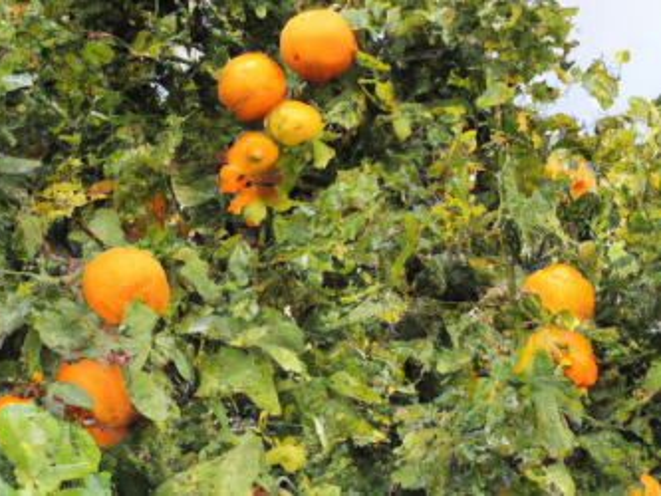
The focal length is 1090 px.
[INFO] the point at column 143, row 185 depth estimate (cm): 97.6
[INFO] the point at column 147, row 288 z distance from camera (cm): 83.7
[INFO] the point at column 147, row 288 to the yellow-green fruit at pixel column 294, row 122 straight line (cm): 25.1
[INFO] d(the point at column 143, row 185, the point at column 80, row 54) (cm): 15.0
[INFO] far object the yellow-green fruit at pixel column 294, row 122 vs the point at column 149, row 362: yellow-green fruit at pixel column 294, row 122
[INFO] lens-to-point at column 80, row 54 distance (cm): 102.7
